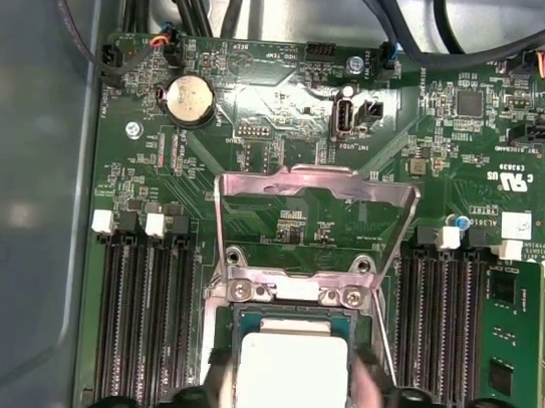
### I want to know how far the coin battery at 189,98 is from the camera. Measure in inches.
Around 6.6 inches

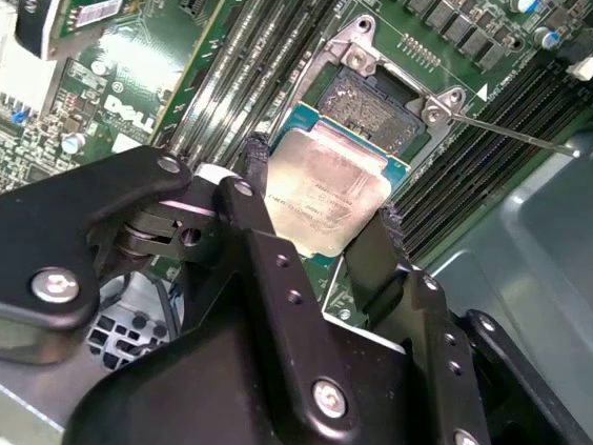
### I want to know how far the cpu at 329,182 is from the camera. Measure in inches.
Around 5.6 inches

